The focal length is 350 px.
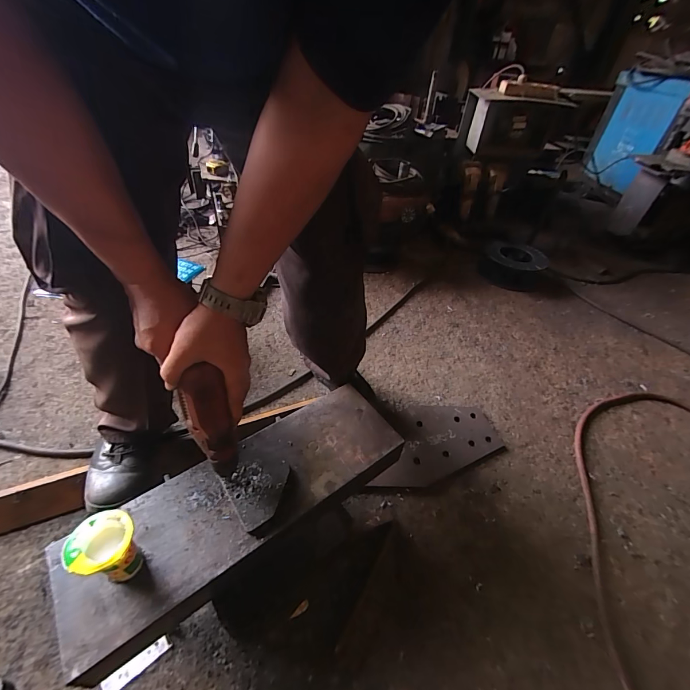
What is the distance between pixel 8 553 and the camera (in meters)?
0.644

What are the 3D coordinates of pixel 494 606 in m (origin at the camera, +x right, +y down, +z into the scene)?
(0.271, 0.474, 0.631)

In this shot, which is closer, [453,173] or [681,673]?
[681,673]

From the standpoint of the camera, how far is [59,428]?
2.743ft

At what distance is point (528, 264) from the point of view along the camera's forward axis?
1.426 metres

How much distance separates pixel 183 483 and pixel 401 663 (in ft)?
1.524

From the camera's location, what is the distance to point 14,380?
93.3 centimetres

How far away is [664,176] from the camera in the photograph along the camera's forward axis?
169.7cm

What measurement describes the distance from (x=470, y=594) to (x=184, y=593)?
503mm

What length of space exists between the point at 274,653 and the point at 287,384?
1.919 ft

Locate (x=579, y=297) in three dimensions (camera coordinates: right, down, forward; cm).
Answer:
(100.8, -20.6, 149.6)

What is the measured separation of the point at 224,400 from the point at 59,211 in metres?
0.245

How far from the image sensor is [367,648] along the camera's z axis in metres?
0.579

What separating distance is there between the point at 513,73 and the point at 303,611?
6.205 ft

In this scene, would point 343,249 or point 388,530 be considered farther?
point 388,530

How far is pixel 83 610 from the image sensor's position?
0.446m

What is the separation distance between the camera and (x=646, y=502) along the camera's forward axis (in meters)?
0.789

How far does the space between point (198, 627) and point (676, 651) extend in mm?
808

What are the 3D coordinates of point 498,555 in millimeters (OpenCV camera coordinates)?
(306, 419, 692)

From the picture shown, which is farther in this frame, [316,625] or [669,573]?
[669,573]

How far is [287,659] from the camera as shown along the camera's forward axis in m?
0.569

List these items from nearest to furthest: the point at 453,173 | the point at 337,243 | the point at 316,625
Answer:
the point at 337,243 < the point at 316,625 < the point at 453,173

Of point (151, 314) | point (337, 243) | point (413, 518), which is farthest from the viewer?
point (413, 518)
